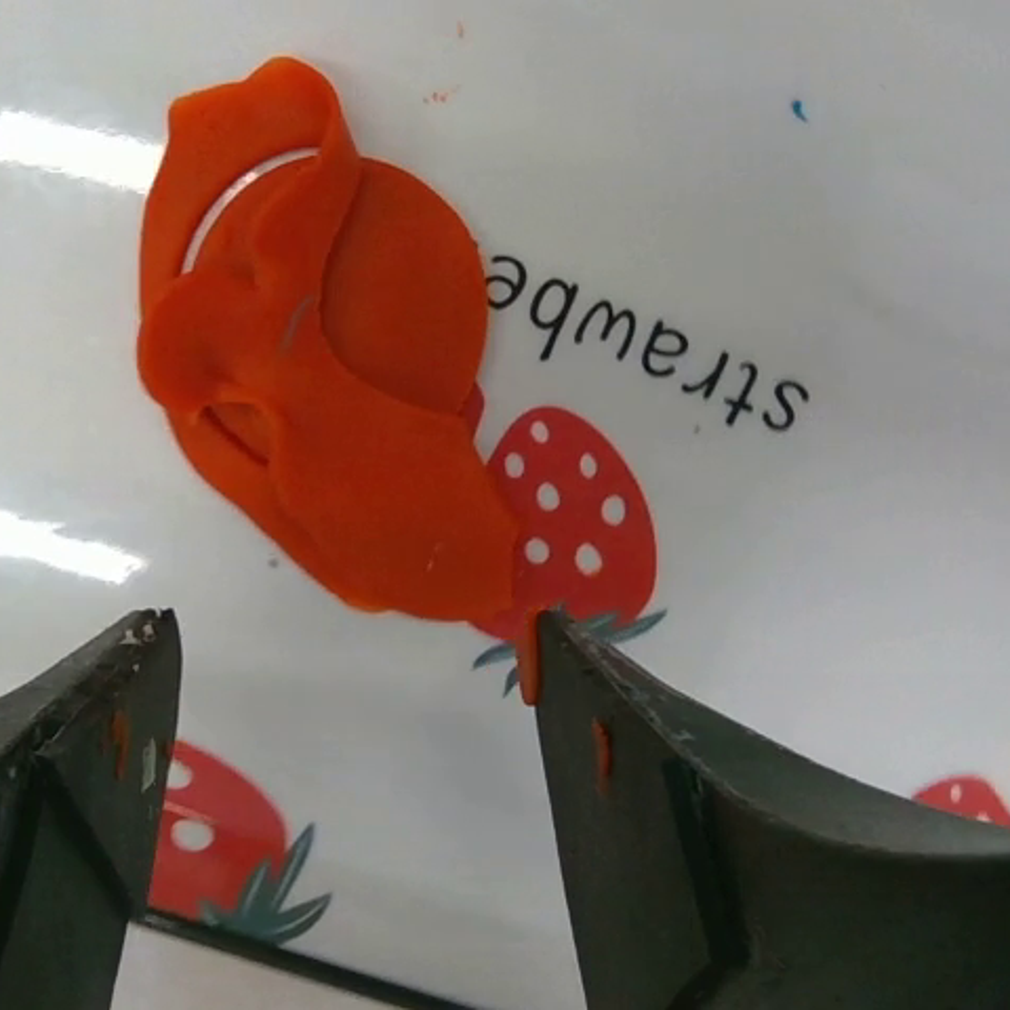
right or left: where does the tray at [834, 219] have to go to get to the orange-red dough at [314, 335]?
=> left
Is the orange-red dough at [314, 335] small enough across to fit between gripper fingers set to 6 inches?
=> yep
